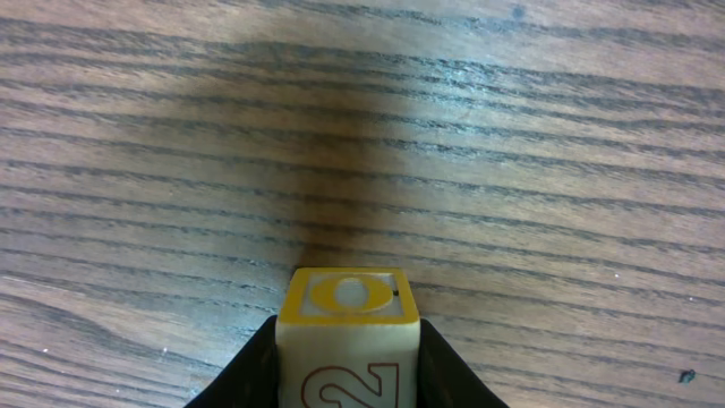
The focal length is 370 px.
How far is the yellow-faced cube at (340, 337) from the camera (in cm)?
7.5
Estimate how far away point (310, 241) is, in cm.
10.2
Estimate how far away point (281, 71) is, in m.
0.093
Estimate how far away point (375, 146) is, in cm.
9.7
